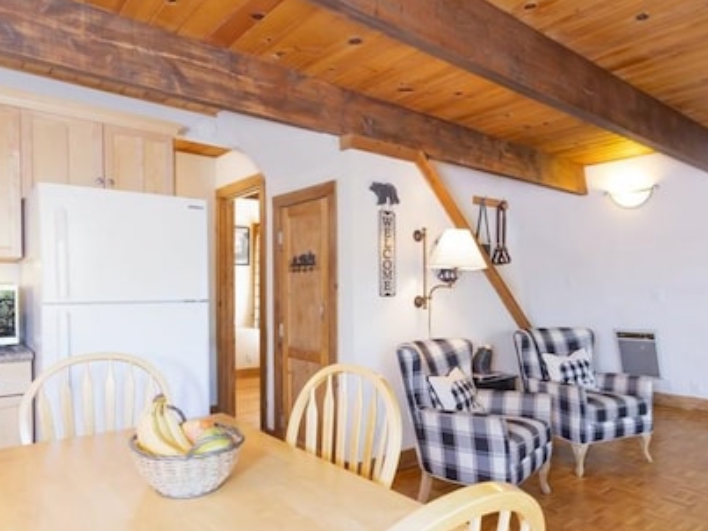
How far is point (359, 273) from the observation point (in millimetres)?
3341

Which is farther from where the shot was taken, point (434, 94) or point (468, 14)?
point (434, 94)

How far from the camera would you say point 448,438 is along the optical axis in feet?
8.68

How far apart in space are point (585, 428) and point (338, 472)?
2374 millimetres

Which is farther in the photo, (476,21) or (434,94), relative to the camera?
(434,94)

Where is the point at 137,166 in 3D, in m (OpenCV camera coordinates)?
(-1.28, -0.58, 3.18)

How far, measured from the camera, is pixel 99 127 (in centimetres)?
303

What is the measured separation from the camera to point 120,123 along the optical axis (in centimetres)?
311

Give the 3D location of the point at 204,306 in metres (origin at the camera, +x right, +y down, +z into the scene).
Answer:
(-0.80, 0.23, 2.80)

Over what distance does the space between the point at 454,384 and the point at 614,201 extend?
3.09m

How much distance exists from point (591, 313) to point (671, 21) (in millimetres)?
3304

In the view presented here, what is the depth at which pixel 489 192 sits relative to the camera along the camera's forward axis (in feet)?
15.3

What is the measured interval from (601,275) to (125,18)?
4491 mm

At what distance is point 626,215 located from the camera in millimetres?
4857

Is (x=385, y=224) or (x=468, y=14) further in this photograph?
(x=385, y=224)

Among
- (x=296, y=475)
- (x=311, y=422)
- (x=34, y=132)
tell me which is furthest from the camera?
(x=34, y=132)

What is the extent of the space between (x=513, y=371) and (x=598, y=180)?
6.83ft

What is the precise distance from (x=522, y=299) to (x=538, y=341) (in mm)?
1419

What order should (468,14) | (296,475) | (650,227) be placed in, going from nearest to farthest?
(296,475), (468,14), (650,227)

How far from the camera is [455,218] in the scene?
3.95 metres

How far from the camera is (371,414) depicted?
5.02 ft

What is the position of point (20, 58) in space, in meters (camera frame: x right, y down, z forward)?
(-1.19, -0.73, 1.96)

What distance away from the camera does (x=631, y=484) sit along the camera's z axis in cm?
294
